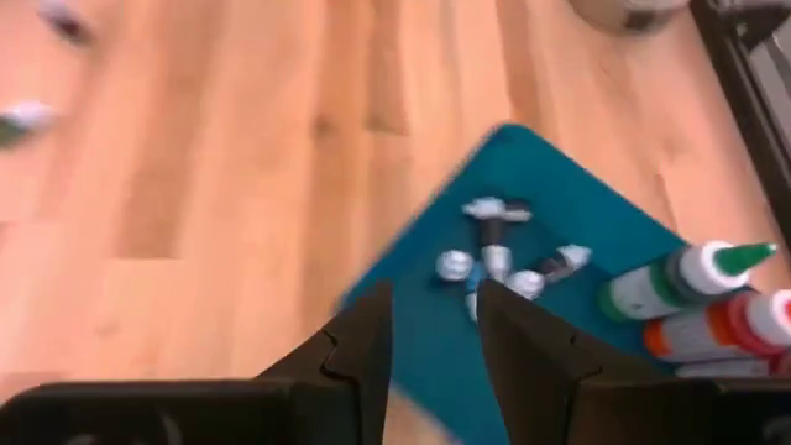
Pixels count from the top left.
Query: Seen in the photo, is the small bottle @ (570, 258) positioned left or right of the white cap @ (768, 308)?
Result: left
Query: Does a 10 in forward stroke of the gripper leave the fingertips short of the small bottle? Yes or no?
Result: no
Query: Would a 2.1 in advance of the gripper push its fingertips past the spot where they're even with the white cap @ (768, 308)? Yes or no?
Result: no
